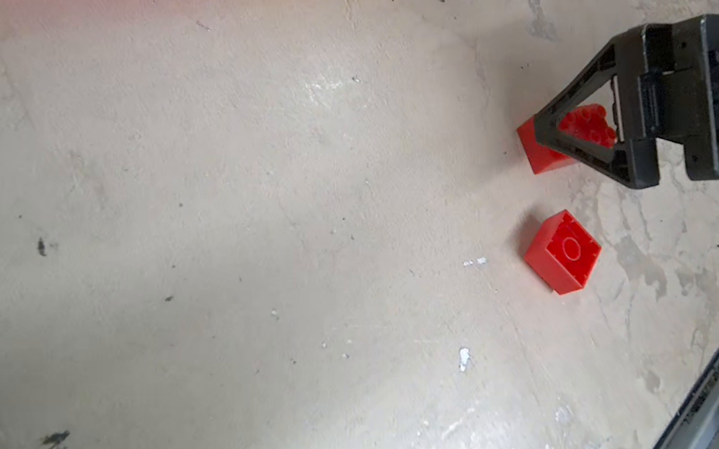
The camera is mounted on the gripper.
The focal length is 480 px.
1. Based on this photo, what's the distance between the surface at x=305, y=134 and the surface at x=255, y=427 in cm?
13.0 cm.
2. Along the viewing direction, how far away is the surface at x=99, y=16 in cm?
23.8 cm.
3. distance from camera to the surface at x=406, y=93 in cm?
28.4 cm.
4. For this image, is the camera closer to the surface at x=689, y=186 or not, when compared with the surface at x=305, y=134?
No.
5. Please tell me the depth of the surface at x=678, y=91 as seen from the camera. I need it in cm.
19.4 cm.
